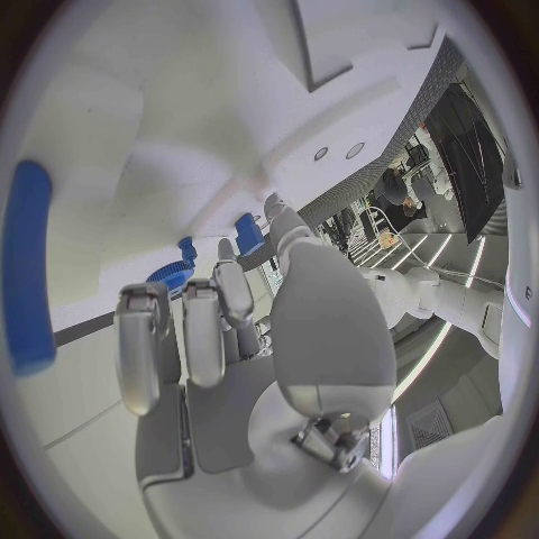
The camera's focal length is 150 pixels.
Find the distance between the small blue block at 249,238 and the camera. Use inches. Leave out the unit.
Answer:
5.2
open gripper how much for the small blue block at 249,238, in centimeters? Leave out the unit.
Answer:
2.3
